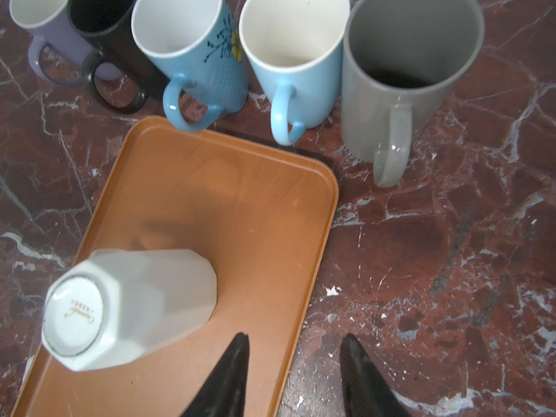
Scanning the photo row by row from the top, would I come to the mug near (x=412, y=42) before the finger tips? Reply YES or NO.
YES.
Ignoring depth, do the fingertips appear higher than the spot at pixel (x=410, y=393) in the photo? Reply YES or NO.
YES.
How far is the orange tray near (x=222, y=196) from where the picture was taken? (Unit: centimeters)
Approximately 26.8 cm.
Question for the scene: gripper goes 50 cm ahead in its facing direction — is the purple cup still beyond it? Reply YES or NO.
NO.
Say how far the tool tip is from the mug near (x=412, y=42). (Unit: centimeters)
Approximately 21.4 cm.
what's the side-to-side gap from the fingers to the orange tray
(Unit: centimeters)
Left by 7.6 cm.
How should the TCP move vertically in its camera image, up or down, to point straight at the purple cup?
Up.
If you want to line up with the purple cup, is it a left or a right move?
Left.
